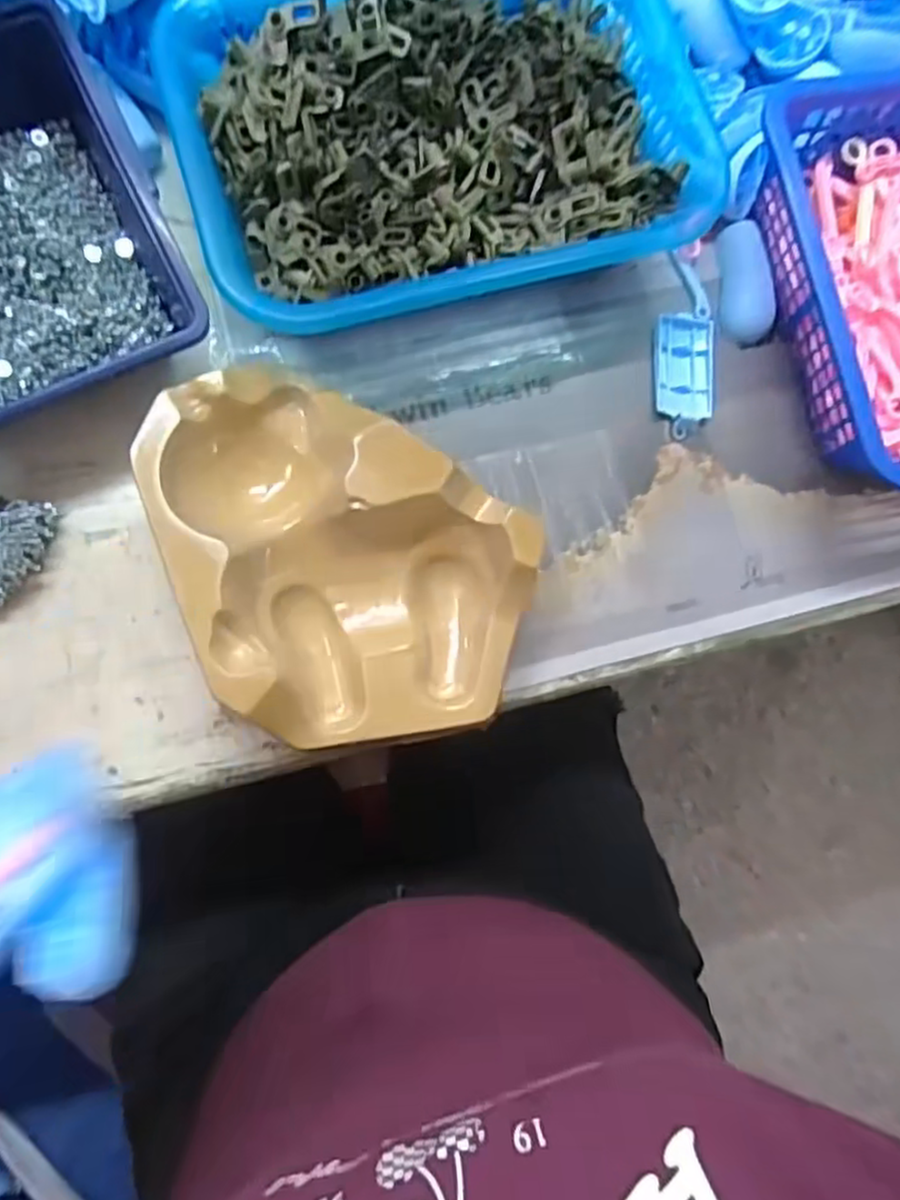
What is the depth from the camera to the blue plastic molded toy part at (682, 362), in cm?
38.3
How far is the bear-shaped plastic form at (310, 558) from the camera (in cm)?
33.1
